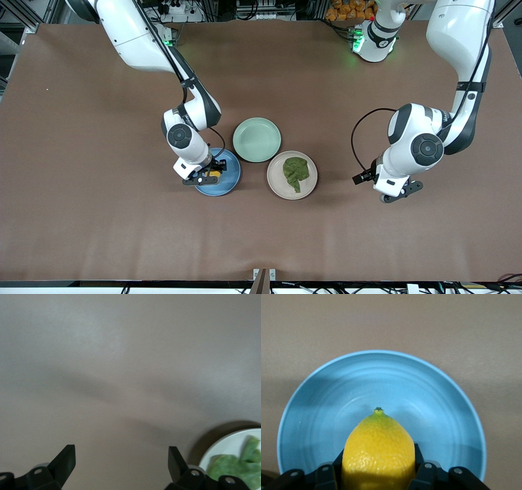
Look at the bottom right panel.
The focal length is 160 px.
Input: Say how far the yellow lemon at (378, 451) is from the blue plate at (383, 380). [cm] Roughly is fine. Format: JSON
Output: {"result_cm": 7}
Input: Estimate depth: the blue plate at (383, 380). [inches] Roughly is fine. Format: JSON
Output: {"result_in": 6}
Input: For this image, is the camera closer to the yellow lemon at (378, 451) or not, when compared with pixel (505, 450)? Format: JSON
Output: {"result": true}
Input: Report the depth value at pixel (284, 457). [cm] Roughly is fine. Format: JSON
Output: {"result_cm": 15}
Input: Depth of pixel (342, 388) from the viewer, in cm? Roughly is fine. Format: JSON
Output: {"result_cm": 16}
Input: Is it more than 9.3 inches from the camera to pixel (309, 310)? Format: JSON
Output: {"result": false}
